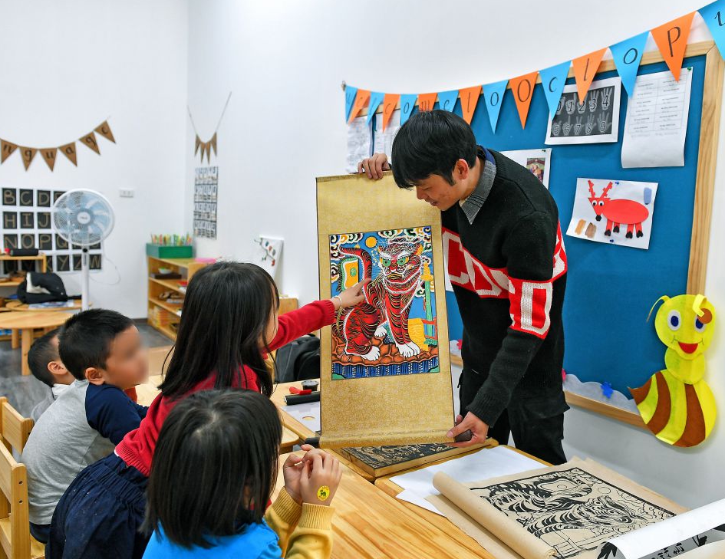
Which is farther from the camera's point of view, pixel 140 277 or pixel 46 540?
pixel 140 277

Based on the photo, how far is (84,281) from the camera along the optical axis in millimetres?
5127

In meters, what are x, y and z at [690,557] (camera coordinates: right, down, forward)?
(0.64, 0.54, 1.12)

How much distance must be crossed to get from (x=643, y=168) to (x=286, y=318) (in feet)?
4.49

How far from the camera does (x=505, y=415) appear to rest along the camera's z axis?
1997mm

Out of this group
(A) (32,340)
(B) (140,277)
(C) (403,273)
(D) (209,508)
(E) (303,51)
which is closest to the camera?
(D) (209,508)

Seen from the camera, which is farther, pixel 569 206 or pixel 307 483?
pixel 569 206

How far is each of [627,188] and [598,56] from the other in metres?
0.51

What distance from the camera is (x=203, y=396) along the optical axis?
1.01 meters

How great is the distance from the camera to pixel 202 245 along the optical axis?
22.5 ft

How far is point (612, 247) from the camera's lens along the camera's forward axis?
85.3 inches

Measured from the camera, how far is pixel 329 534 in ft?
3.64

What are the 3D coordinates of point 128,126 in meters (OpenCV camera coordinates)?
(-2.83, -1.84, 6.96)

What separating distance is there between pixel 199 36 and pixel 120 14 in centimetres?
98

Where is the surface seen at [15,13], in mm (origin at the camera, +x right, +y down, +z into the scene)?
(-3744, -2874, 6233)

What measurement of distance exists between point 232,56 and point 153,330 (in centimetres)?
329

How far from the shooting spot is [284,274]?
16.1ft

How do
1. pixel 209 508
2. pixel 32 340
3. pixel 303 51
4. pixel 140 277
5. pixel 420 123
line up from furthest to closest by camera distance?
pixel 140 277
pixel 32 340
pixel 303 51
pixel 420 123
pixel 209 508

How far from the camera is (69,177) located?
6.68 meters

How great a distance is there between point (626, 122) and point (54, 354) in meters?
2.47

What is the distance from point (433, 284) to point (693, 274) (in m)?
0.89

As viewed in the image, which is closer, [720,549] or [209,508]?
[209,508]

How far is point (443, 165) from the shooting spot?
1.54 meters
